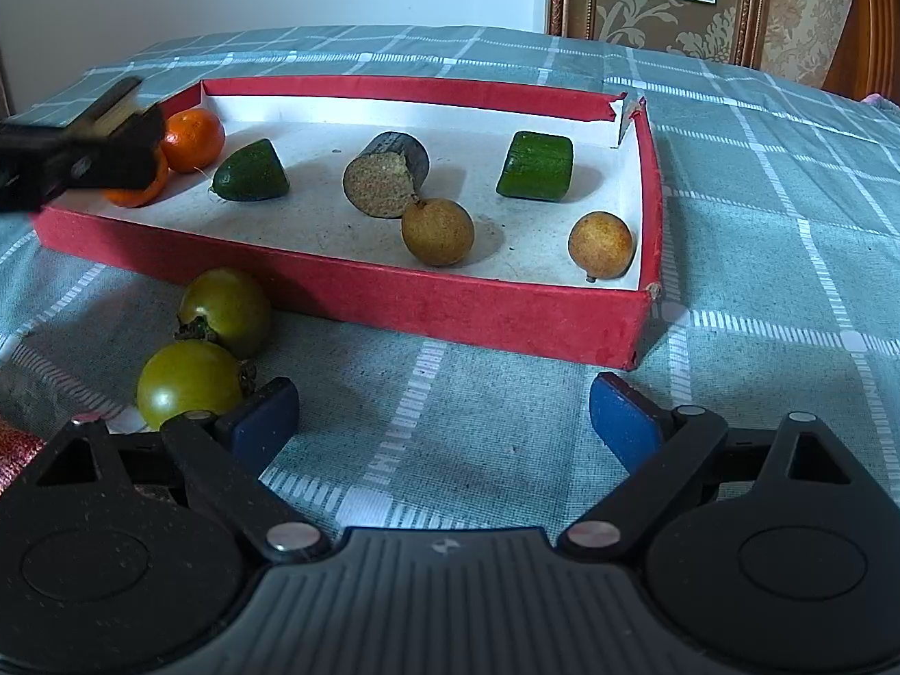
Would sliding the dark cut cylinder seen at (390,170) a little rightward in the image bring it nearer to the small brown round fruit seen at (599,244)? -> yes
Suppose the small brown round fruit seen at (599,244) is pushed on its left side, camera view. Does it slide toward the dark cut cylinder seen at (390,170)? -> no
